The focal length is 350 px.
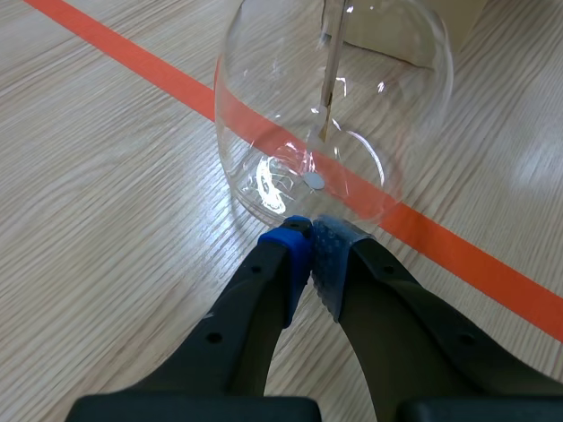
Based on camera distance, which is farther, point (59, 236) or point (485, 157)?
point (485, 157)

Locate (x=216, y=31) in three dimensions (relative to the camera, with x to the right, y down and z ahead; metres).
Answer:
(-0.047, -0.130, 0.256)

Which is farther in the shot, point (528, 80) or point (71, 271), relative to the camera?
point (528, 80)

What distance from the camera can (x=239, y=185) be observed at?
0.18m

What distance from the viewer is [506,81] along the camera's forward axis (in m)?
0.23

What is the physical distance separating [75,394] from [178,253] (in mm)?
68

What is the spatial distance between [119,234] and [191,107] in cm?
9.0

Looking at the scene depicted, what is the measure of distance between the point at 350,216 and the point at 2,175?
184 millimetres

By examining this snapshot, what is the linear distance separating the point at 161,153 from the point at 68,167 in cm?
5.0

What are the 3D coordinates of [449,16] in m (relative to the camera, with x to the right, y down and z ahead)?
(0.100, -0.116, 0.209)

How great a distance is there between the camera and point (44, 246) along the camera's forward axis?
0.17 meters

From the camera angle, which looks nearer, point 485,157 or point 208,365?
point 208,365

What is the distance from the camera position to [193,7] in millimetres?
272

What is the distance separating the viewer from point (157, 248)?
16.6 cm

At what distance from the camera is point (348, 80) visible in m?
0.23

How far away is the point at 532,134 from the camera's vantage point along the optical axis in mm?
207

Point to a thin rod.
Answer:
[328,75]

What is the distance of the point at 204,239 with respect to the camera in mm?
169
